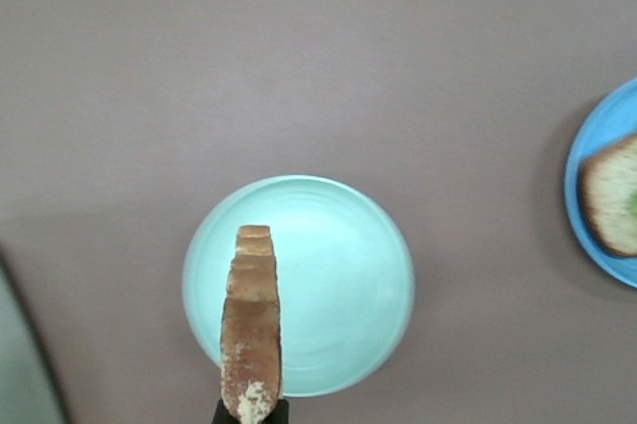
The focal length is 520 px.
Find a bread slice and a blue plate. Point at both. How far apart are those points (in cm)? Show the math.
Bread slice: at (613, 172), depth ≈ 44.8 cm
Blue plate: at (622, 112), depth ≈ 45.4 cm
Difference across the image ≈ 5.5 cm
Depth difference = 45.4 − 44.8 = 0.6 cm
Straight-line distance = √(difference across the image² + depth difference²) = √(5.5² + 0.6²) = 5.5 cm
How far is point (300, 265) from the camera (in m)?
0.477
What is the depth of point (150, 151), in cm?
47.6
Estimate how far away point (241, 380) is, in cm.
14.3
